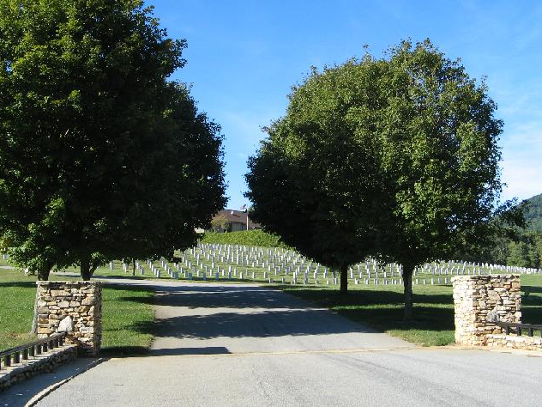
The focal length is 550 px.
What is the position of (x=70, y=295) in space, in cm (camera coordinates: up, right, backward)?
(-232, -504, -1380)

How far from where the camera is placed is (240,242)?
7714cm

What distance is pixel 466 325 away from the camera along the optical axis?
1522 centimetres

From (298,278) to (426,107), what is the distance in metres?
29.3

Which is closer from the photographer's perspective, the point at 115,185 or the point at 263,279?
the point at 115,185

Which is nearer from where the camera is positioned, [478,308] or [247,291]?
[478,308]

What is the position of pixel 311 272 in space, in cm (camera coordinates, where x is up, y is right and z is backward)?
(-655, 387, -5199)

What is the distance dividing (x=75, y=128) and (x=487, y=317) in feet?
42.5

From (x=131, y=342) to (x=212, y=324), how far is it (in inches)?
185

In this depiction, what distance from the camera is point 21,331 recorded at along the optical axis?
646 inches

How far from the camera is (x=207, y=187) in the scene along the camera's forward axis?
28.0 metres

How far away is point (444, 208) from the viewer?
1803 centimetres

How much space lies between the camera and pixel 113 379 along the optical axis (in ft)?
33.4

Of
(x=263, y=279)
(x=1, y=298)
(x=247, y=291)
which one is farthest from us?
(x=263, y=279)

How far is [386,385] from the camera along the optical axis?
30.1ft

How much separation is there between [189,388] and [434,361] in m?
5.86

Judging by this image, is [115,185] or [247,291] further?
[247,291]

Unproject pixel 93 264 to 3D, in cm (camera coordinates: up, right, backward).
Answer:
(-286, -838, -2593)

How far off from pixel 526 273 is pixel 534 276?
155 inches

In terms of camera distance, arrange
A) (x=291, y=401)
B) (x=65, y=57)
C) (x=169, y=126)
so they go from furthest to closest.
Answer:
(x=169, y=126) > (x=65, y=57) > (x=291, y=401)

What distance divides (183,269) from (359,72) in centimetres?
3361

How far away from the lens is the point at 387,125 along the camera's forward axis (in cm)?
2013

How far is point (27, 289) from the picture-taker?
94.0 ft
